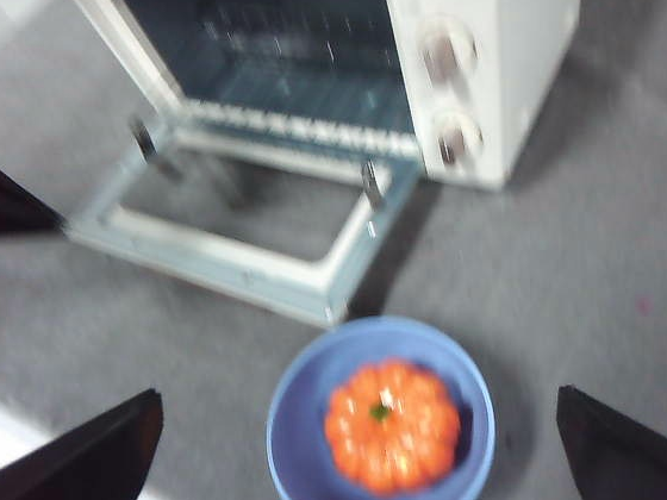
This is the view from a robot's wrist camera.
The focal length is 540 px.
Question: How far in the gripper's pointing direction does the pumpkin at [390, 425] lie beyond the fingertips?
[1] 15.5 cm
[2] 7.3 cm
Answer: [1] 15.5 cm

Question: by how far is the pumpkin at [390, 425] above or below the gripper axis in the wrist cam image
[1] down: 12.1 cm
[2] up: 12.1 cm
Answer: [1] down: 12.1 cm

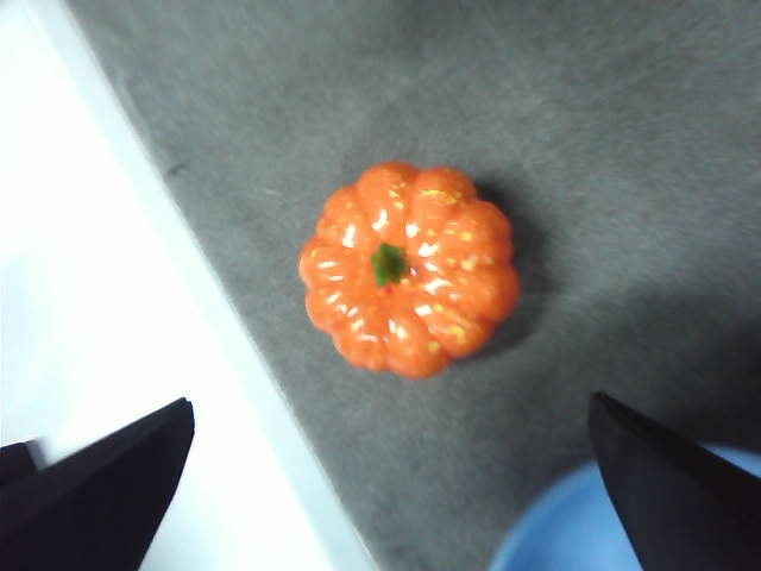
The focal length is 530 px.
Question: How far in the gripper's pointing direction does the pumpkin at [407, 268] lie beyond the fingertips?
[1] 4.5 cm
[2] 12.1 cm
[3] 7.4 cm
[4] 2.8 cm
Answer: [3] 7.4 cm

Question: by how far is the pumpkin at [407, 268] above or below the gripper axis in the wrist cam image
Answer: up: 0.9 cm

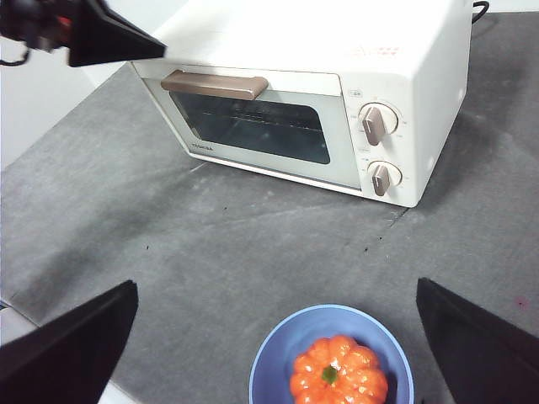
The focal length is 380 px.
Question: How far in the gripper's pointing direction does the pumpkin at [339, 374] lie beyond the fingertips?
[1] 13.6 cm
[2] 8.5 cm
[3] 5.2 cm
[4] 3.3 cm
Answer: [1] 13.6 cm

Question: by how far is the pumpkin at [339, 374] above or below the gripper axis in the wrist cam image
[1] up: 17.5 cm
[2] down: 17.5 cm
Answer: [2] down: 17.5 cm

